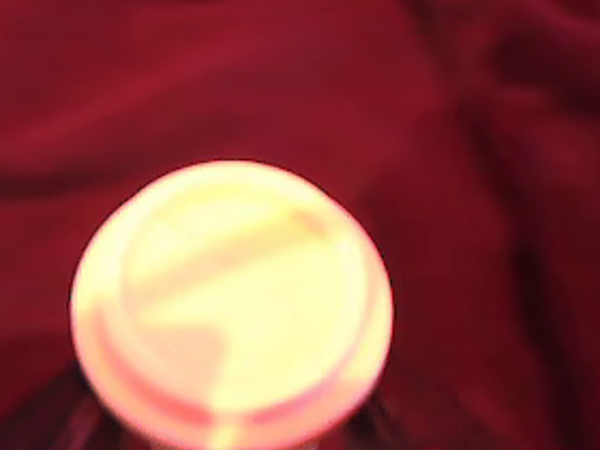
Question: Does the capsule stretch wider than 2 in? Reply YES or NO.
Answer: NO

Question: I'd like the distance from the camera to the capsule.
Answer: about 4.2 in

